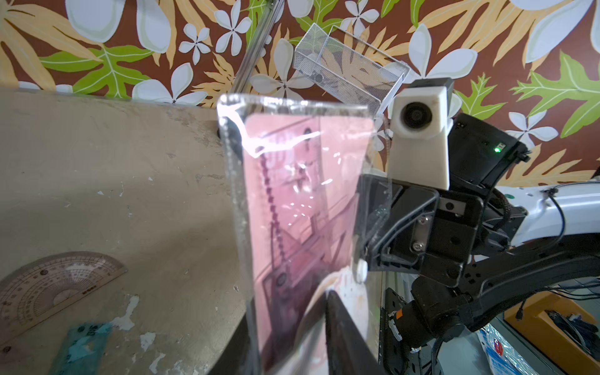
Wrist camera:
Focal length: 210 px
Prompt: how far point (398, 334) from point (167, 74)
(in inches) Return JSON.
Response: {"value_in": 30.9}

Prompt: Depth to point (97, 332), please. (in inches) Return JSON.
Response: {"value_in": 7.7}

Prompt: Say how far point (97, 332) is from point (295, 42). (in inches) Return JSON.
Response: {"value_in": 30.3}

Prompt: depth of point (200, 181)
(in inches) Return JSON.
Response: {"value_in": 16.6}

